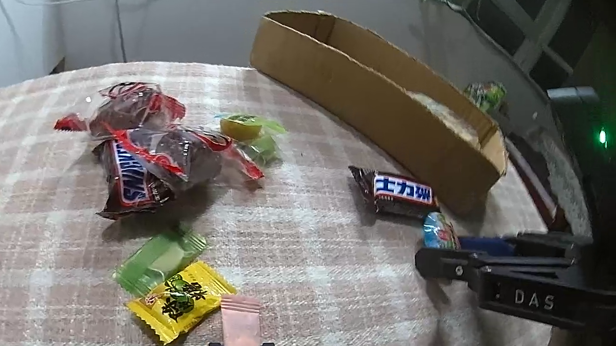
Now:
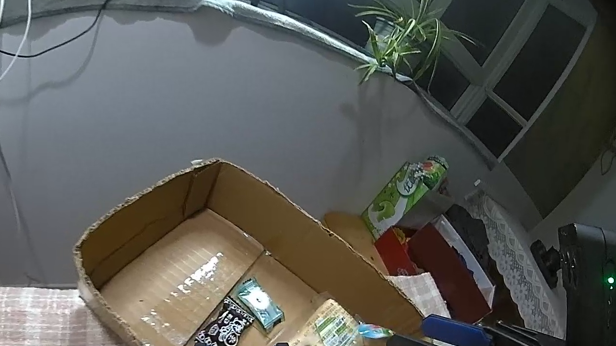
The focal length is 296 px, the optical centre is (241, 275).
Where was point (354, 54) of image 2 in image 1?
out of view
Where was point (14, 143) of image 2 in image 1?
[129, 41]
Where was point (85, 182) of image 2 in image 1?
hidden
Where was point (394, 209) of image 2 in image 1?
hidden
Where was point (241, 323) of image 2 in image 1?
hidden
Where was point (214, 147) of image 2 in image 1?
hidden
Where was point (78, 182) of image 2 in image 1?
hidden
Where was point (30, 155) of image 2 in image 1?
[144, 51]
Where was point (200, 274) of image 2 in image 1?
hidden
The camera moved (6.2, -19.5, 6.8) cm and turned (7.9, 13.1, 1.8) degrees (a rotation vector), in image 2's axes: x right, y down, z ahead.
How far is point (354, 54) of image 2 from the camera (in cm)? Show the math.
Same point in image 1: out of view, so can't triangulate
Depth ≈ 41.2 cm
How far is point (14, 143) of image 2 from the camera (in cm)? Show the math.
Same point in image 1: (129, 41)
Lens distortion: too large to triangulate
Depth ≈ 39.3 cm
